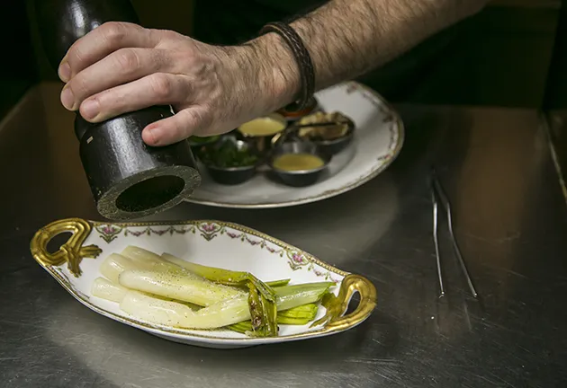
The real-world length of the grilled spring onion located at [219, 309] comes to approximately sixteen centimetres.
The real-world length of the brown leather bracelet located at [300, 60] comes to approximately eight centimetres.
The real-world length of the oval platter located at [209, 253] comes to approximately thirty centimetres.
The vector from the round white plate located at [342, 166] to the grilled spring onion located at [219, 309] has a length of thirty-one centimetres.
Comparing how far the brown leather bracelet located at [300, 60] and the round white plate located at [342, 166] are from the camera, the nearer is the brown leather bracelet.
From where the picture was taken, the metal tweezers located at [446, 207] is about one hundred six centimetres away.
